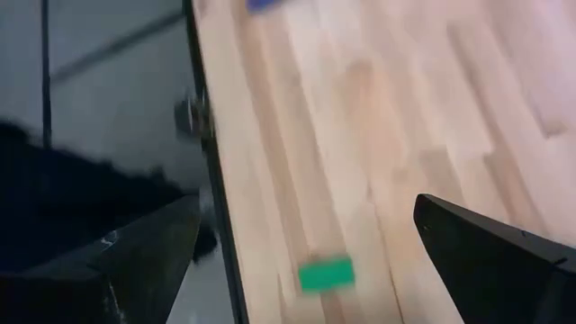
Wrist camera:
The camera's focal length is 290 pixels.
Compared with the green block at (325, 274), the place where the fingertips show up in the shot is higher.
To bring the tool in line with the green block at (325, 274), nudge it right.
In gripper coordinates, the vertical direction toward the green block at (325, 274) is down.
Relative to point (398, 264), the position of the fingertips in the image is higher.
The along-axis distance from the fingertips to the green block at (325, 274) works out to 16.4 cm.
